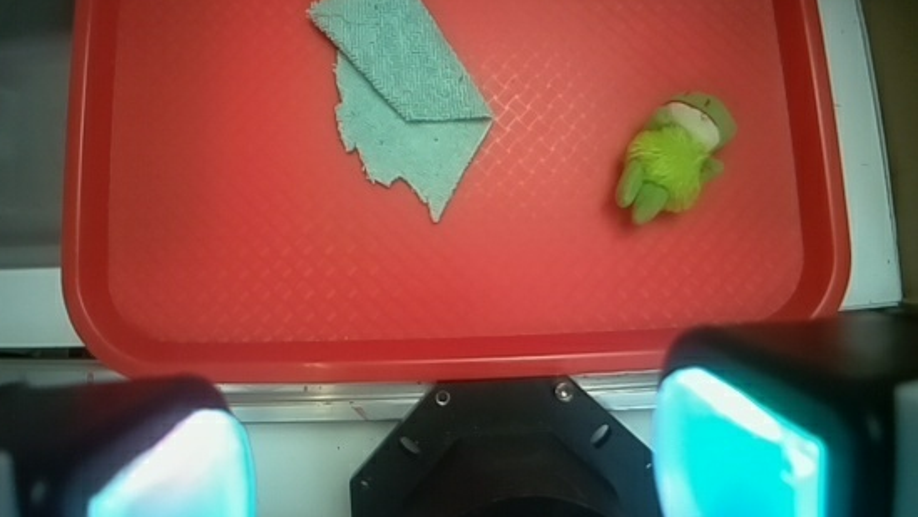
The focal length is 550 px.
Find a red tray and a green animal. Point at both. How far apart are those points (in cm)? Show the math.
Red tray: pixel (450, 283), depth ≈ 29.9 cm
Green animal: pixel (673, 156), depth ≈ 28.0 cm
Difference in the image plane ≈ 13.2 cm
Depth difference = 29.9 − 28.0 = 1.9 cm
Straight-line distance = √(difference in the image plane² + depth difference²) = √(13.2² + 1.9²) = 13.3 cm
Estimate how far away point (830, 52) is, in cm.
31.8
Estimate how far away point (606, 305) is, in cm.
29.8
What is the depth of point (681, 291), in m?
0.299
